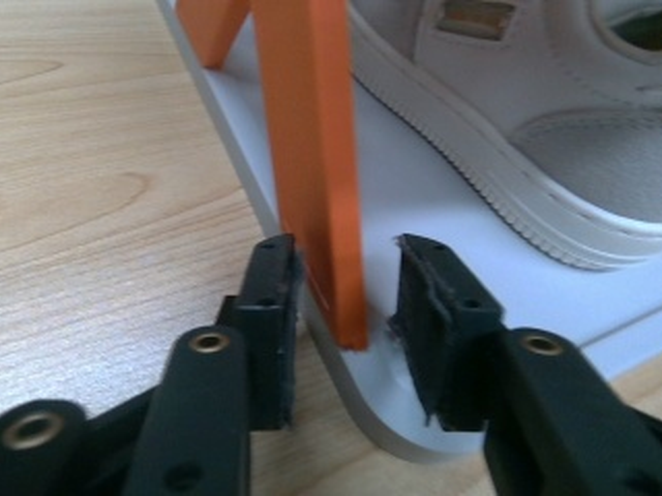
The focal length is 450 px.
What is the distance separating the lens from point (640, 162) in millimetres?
114

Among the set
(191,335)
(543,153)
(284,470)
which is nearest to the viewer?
(191,335)

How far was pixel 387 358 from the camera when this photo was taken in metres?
0.102

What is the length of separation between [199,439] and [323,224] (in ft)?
0.169

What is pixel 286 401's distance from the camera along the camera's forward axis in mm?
75

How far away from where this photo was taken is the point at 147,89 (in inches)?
6.11

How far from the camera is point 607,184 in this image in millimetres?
122

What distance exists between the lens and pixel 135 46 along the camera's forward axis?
0.167 meters

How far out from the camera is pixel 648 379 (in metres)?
0.131

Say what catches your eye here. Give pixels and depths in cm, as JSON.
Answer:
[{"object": "orange post", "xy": [315, 156], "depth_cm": 8.7}, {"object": "sneaker", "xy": [536, 135], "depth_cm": 12.7}]

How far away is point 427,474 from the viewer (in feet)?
0.334

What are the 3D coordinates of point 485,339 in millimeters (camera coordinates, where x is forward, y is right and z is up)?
(72, 24, -15)

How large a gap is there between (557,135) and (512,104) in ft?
0.050

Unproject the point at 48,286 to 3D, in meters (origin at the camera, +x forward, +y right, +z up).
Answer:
(0.106, -0.070, -0.010)

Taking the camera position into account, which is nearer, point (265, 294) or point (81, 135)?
point (265, 294)

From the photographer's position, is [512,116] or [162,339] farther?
[512,116]

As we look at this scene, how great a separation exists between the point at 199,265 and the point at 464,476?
0.083 metres

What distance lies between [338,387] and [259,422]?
3.7cm
